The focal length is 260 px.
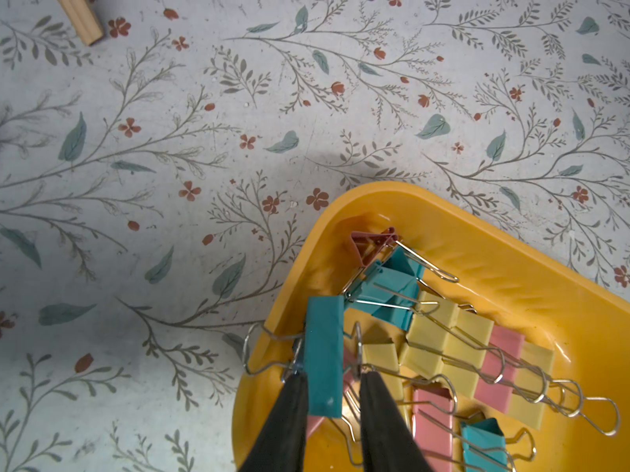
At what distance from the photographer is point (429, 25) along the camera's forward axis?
0.802ft

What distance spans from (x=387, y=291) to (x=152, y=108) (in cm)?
21.0

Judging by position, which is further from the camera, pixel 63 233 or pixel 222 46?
pixel 222 46

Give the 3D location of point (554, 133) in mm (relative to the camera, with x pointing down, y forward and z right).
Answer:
(-91, 237, 227)

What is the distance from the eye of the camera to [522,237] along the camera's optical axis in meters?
0.216

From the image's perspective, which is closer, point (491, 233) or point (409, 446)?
point (409, 446)

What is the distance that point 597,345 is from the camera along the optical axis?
0.178 metres

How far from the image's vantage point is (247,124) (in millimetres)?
211

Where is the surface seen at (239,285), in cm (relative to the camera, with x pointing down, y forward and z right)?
(3.2, 19.0, -5.2)

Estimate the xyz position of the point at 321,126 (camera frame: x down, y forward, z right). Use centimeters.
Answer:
(-8.4, 21.6, 0.6)

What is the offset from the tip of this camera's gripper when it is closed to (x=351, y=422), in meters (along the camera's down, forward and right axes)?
(0.068, 0.083, 0.020)

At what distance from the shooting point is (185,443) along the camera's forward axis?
17.1 cm

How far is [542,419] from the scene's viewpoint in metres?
0.191

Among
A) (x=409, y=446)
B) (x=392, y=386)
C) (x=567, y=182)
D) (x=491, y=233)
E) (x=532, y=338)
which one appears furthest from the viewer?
(x=567, y=182)

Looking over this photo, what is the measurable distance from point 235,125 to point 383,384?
196mm

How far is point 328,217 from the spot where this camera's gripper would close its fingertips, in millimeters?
72

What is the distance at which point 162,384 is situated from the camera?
0.175 metres

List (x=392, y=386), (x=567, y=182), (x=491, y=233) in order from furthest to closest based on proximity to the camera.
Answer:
1. (x=567, y=182)
2. (x=392, y=386)
3. (x=491, y=233)

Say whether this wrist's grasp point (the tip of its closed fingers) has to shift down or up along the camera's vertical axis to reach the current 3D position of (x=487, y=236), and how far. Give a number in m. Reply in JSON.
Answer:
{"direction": "up", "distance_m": 0.050}

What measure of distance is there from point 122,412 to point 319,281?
0.142 metres

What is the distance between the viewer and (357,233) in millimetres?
166

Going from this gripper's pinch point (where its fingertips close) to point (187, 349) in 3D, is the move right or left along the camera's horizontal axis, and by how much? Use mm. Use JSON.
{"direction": "left", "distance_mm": 89}

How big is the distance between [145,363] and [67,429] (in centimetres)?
5.1

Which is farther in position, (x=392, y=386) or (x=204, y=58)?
(x=204, y=58)

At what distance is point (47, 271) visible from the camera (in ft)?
0.594

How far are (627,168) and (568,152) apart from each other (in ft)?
0.212

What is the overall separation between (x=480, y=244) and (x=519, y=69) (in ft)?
0.674
